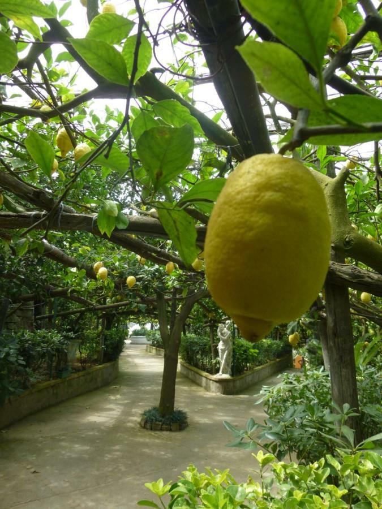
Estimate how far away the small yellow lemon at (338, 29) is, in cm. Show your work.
Edge pixels: (336, 16), (341, 47)
Actual size ~ 7.3 cm
Size in pixels = sqrt((341 - 336)**2 + (47 - 16)**2) = 31 px
Focal length ~ 370 px
Depth = focal length * actual size / size in pixels = 370 * 7.3 / 31 = 87.1 cm
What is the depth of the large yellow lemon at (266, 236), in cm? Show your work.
Edge pixels: (258, 154), (258, 340)
Actual size ~ 17.3 cm
Size in pixels = 340 - 154 = 186 px
Depth = focal length * actual size / size in pixels = 370 * 17.3 / 186 = 34.4 cm
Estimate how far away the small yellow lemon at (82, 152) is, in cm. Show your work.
Edge pixels: (74, 158), (90, 147)
Actual size ~ 7.7 cm
Size in pixels = sqrt((90 - 74)**2 + (158 - 147)**2) = 19 px
Depth = focal length * actual size / size in pixels = 370 * 7.7 / 19 = 149.9 cm
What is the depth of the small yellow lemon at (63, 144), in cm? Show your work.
Edge pixels: (58, 131), (68, 153)
Actual size ~ 9.6 cm
Size in pixels = sqrt((68 - 58)**2 + (153 - 131)**2) = 24 px
Depth = focal length * actual size / size in pixels = 370 * 9.6 / 24 = 148.0 cm
